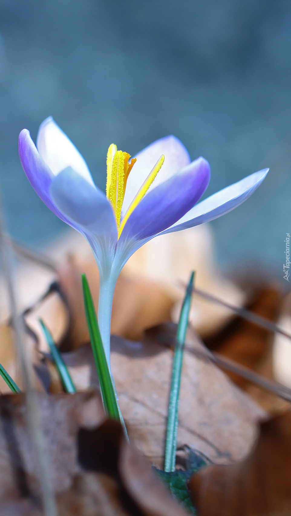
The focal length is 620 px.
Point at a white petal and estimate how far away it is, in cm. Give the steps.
Position in the image: (220, 202)
Endpoints: (160, 234), (268, 170)
Size in pixels = √((268 − 160)² + (234 − 170)²) = 126 px
True size ≈ 2.5 cm
Depth = focal length × true size / size in pixels = 620 × 2.5 / 126 = 12.3 cm
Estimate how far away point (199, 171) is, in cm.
11.0
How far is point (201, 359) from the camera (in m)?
0.151
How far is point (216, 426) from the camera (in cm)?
13.8
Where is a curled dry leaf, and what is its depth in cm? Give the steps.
Position in the image: (149, 397)
Endpoints: (64, 353), (254, 436)
Size in pixels = √((254 − 64)² + (436 − 353)²) = 207 px
True size ≈ 4.8 cm
Depth = focal length × true size / size in pixels = 620 × 4.8 / 207 = 14.4 cm
